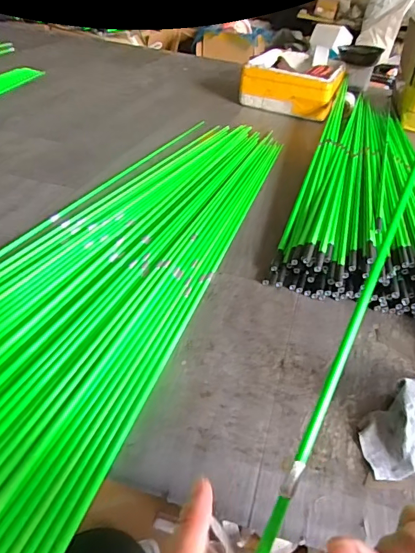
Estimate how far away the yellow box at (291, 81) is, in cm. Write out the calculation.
Endpoints: (241, 69), (339, 89)
Actual size ≈ 27.4 cm
Size in pixels = sqrt((339 - 241)^2 + (89 - 69)^2) = 100 px
Focal length ≈ 440 px
Depth = focal length * actual size / size in pixels = 440 * 27.4 / 100 = 120.6 cm
